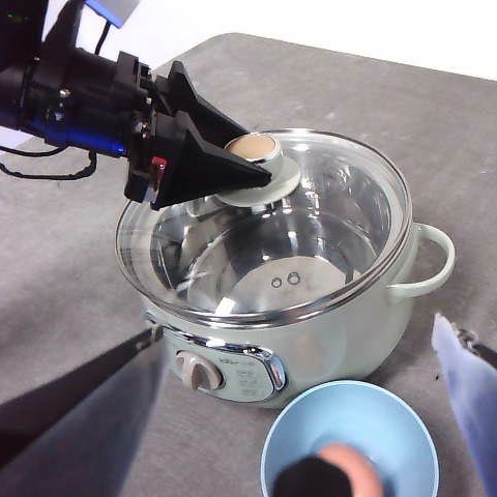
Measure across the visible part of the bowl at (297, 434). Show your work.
Actual size ≈ 11.7 cm
Edges: (266, 438), (431, 438)
Size in the image = 431 - 266 = 165 px
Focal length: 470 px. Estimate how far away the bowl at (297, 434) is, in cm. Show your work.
Depth = focal length × actual size / size in the image = 470 × 11.7 / 165 = 33.3 cm
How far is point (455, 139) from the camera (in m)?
0.657
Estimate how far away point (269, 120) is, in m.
0.756
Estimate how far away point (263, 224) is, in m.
0.488
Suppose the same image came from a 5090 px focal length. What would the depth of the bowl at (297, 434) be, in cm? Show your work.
Depth = focal length × actual size / size in the image = 5090 × 11.7 / 165 = 360.9 cm
